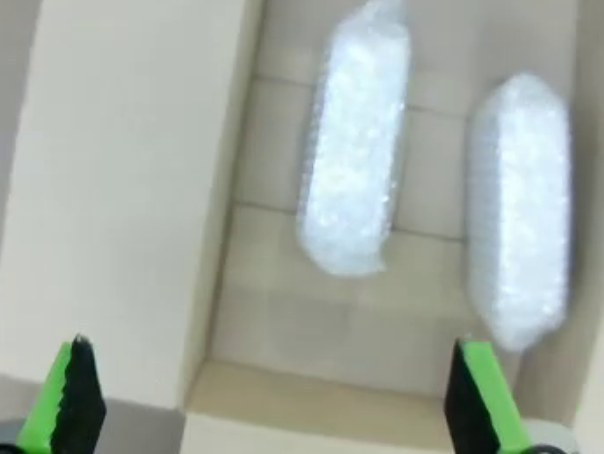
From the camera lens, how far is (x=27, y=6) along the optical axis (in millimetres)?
459

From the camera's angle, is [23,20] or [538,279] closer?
[538,279]

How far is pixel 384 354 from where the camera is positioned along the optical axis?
1.586 feet

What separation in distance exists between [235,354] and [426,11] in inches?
11.79

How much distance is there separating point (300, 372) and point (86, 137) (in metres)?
0.245

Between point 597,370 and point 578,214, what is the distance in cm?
11.5

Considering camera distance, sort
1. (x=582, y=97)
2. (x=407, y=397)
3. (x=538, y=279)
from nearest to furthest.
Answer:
(x=538, y=279)
(x=582, y=97)
(x=407, y=397)

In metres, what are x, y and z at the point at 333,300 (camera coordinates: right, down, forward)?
(0.024, 0.056, 0.480)

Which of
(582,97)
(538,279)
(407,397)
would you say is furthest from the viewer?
(407,397)

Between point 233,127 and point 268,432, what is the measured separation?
7.70 inches

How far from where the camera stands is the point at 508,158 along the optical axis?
15.26 inches

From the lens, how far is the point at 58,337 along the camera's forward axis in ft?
1.194

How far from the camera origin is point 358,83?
1.255 ft

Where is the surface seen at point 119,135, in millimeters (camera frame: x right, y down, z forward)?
(-105, -52, 355)

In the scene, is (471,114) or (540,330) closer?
(540,330)

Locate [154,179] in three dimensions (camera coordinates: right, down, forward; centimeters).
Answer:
(-8.5, -2.7, 36.0)

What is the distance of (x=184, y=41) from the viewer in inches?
13.89

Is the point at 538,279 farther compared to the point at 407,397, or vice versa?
the point at 407,397

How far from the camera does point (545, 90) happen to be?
396mm

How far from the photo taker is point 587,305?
0.397m

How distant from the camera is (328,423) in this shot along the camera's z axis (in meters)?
0.410

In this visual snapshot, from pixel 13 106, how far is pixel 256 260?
0.231 meters

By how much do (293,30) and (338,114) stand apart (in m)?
0.110
